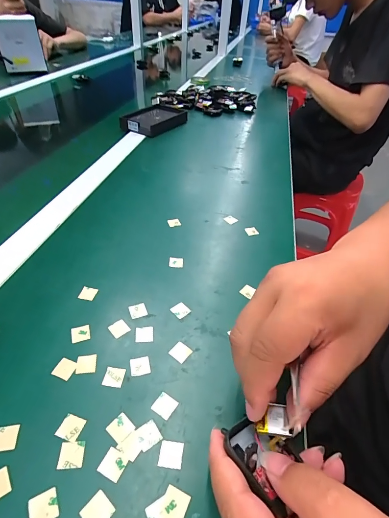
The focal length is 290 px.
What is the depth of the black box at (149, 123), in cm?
66.9
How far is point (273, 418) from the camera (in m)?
0.18
